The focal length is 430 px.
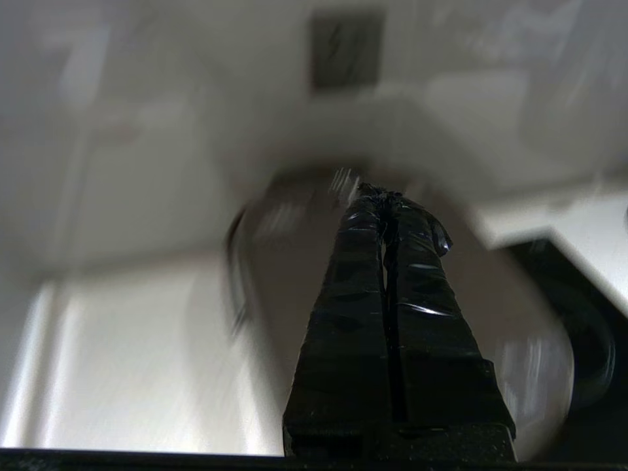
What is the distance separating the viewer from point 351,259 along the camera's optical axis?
103 millimetres

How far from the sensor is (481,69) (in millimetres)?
605

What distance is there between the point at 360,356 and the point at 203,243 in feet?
1.955

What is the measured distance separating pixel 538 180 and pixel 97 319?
769 mm

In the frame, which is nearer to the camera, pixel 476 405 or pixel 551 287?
pixel 476 405

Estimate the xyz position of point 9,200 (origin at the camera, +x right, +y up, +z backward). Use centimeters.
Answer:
(-36.1, 4.1, -52.8)

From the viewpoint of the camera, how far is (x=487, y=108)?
64.5cm

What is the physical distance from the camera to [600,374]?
533 millimetres

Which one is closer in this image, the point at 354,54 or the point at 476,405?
the point at 476,405

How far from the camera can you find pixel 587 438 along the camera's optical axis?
1.542ft

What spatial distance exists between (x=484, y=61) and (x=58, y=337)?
0.705 meters

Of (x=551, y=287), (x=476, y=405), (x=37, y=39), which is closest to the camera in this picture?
(x=476, y=405)

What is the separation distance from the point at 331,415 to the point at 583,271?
755mm

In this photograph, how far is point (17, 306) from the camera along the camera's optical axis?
550 millimetres

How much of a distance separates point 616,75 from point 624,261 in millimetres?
314

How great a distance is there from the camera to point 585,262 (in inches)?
27.36

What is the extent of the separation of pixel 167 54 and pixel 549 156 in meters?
0.642

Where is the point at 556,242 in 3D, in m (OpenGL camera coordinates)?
(0.433, -0.012, -0.730)

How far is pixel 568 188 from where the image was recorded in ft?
2.632

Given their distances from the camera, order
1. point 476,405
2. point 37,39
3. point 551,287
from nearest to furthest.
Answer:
1. point 476,405
2. point 37,39
3. point 551,287

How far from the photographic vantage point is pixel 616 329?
58.8 centimetres

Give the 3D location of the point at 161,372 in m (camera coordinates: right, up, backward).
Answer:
(-0.192, -0.176, -0.553)
